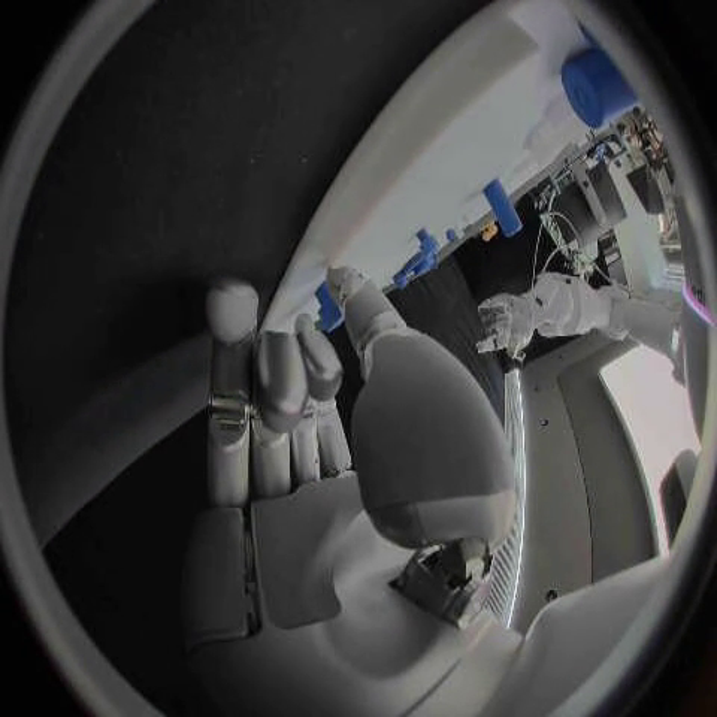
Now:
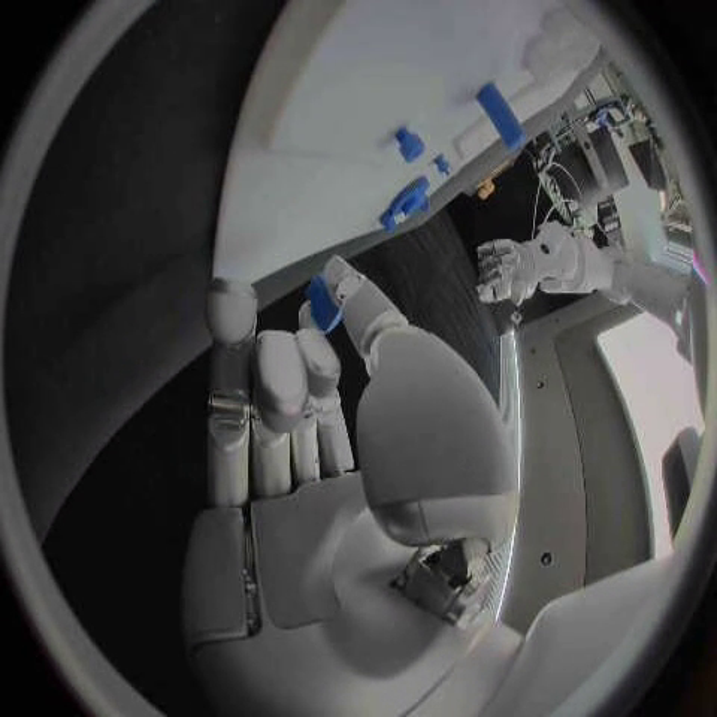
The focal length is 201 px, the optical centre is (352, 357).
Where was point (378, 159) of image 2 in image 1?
[401, 249]
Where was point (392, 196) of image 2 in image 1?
[405, 261]
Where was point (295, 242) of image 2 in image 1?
hidden
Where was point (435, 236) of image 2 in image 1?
[441, 279]
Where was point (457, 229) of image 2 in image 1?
[463, 270]
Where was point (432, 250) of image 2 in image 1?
[438, 292]
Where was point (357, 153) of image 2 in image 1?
[387, 251]
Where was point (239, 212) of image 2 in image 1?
[293, 292]
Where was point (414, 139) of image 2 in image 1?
[431, 241]
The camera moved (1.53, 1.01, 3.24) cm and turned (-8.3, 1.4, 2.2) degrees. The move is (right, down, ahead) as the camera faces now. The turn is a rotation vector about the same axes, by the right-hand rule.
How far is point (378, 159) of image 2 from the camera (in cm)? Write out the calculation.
Match in image 1: (401, 249)
Lens distortion: too large to triangulate
Depth ≈ 10.1 cm
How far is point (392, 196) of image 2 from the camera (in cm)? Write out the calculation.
Match in image 1: (405, 261)
Lens distortion: too large to triangulate
Depth ≈ 20.9 cm
